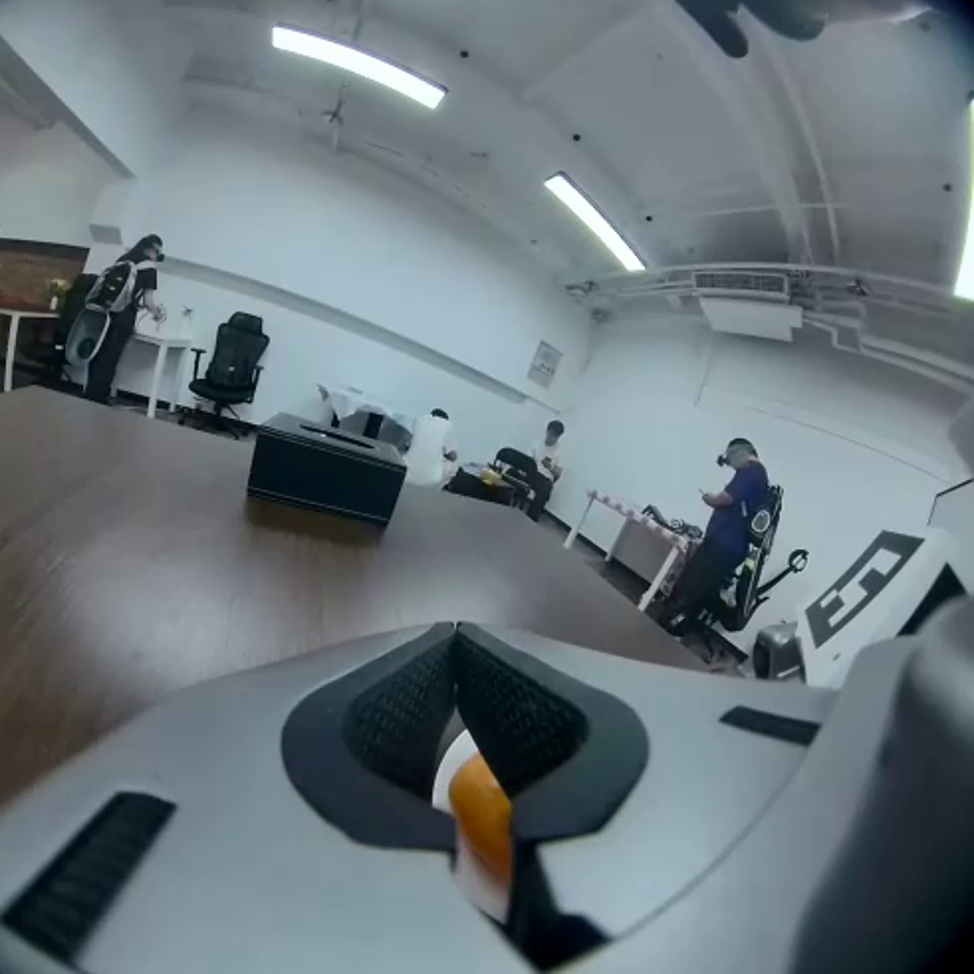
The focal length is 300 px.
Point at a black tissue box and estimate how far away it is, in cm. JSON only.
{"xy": [308, 465], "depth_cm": 40.1}
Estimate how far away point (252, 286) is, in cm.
258.8
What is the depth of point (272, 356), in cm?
293.6
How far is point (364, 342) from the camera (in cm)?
329.5
